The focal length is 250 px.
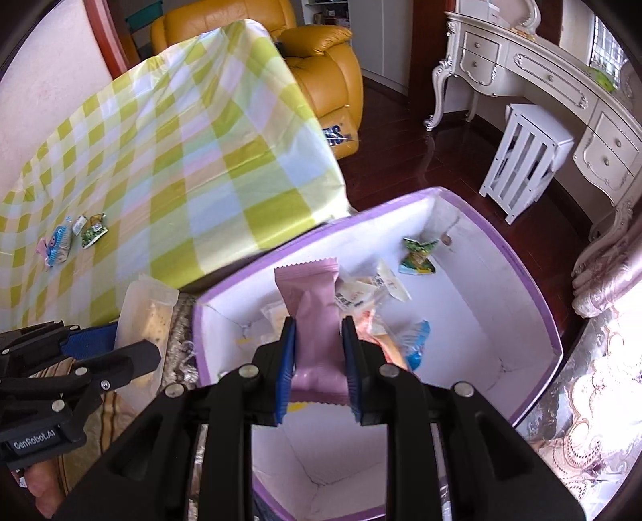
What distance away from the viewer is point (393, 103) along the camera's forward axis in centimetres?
146.2

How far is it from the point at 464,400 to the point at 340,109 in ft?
3.588

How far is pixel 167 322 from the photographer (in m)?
0.120

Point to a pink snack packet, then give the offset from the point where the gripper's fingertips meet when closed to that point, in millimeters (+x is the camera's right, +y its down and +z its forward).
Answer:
(315, 321), offset (-3, -10, -15)

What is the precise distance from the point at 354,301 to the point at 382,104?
171.5 cm

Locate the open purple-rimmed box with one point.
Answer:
(538, 305)

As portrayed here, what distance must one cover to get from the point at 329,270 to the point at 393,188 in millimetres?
1009

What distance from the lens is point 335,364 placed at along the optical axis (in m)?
0.102

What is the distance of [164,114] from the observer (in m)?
0.367

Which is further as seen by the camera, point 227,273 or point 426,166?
point 426,166

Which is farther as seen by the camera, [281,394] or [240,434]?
[281,394]

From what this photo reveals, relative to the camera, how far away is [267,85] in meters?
0.240

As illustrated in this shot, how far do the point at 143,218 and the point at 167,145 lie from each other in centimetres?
16.8

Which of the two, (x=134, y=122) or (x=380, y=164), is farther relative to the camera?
(x=380, y=164)

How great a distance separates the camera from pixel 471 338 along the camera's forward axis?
272 mm

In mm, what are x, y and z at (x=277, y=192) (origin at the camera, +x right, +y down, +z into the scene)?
(-42, -70, 234)

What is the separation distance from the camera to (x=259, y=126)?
0.898ft

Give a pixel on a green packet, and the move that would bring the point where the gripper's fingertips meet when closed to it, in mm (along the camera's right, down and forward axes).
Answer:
[418,257], offset (130, -46, 181)

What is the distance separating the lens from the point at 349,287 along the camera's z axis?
0.304 m

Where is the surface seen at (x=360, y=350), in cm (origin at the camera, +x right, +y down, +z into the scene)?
(1.6, 3.4, 9.1)
